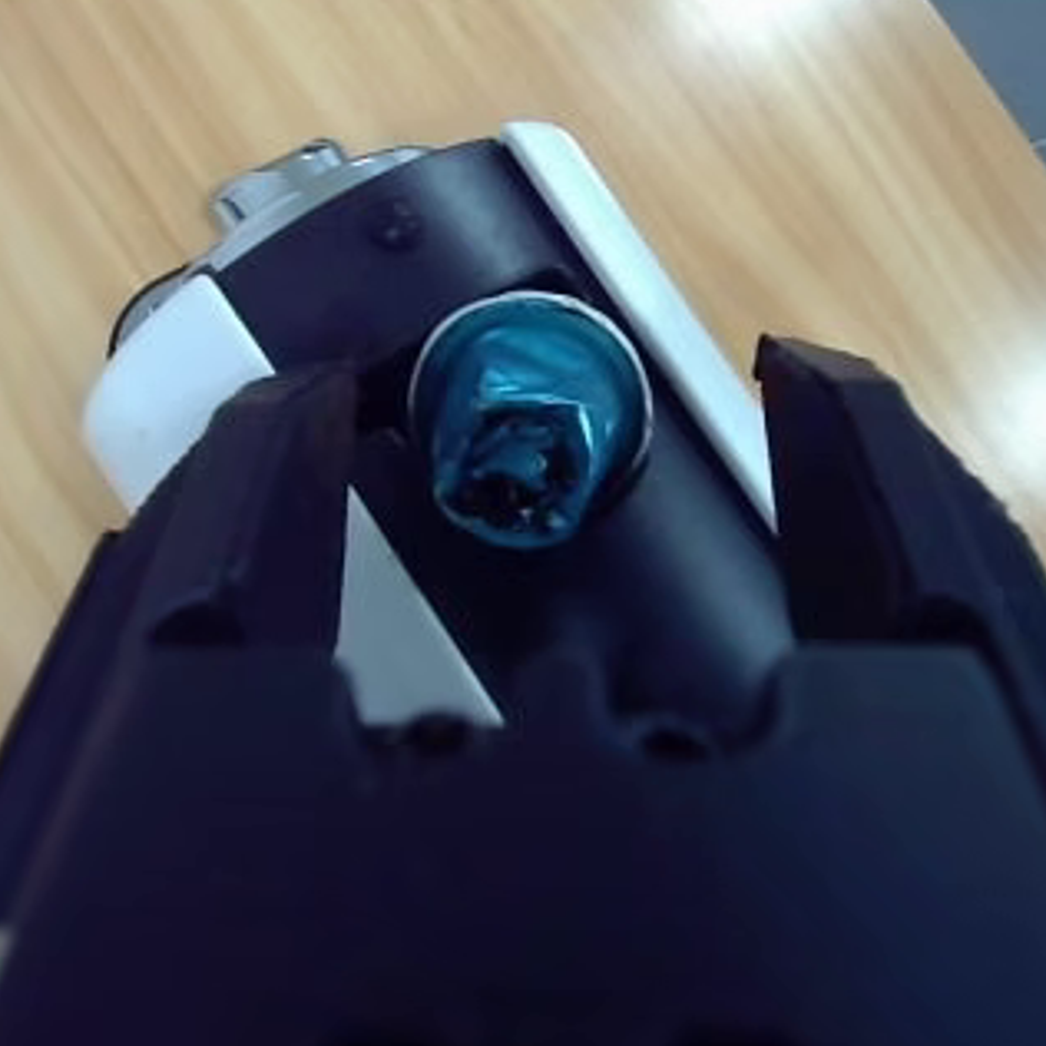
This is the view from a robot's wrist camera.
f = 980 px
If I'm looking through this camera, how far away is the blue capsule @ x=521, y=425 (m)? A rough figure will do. That's 0.13 m.
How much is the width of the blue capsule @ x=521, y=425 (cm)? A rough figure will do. Just about 3 cm.
